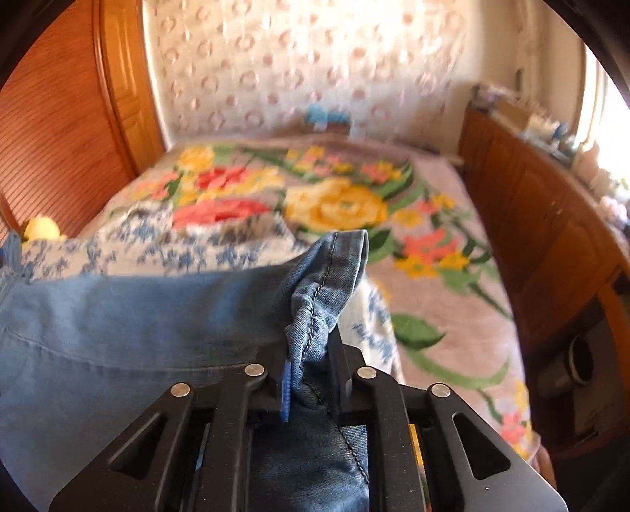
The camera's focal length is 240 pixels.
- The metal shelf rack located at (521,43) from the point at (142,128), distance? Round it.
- This photo doesn't show any metal shelf rack.
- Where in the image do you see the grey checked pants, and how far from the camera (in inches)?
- I don't see the grey checked pants anywhere in the frame.
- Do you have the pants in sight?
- Yes
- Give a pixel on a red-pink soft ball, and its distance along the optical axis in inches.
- I don't see the red-pink soft ball anywhere in the frame.
